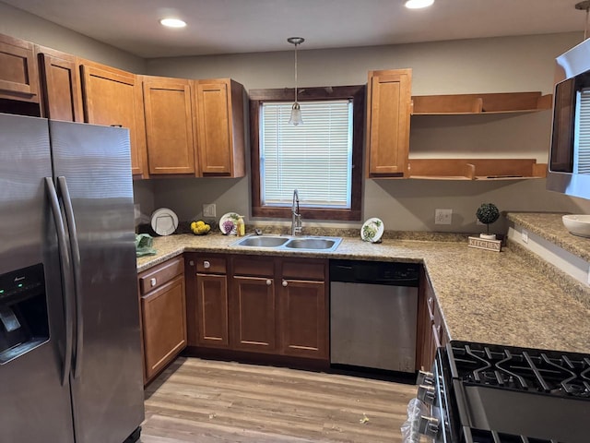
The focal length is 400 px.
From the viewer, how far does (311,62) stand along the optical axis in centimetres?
313

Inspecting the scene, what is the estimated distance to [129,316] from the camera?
207cm

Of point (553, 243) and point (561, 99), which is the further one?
point (553, 243)

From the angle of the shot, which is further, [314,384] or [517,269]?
[314,384]

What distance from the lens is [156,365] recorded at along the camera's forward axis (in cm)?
264

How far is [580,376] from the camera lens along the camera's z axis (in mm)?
1082

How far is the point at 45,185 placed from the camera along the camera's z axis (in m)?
1.52

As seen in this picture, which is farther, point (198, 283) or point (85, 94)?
point (198, 283)

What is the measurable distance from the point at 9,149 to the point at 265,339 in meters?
2.06

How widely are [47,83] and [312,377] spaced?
246 centimetres

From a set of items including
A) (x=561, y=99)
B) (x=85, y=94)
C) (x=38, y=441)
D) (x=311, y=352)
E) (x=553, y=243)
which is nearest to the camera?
(x=561, y=99)

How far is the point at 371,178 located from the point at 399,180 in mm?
291

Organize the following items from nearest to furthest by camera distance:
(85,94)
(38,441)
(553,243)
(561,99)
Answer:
1. (561,99)
2. (38,441)
3. (553,243)
4. (85,94)

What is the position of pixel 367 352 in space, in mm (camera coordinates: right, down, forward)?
(505, 910, 2773)

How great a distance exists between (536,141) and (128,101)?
293 centimetres

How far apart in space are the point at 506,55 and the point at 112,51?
9.45 feet

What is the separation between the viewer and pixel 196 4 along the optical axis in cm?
212

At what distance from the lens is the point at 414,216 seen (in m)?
3.13

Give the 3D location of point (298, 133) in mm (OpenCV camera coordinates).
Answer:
(27, -730, 3297)

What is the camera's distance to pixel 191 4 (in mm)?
2125

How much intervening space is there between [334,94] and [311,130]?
1.10ft

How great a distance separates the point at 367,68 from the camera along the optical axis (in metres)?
3.04

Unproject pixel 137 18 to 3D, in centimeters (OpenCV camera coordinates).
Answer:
(-94, -121, 238)
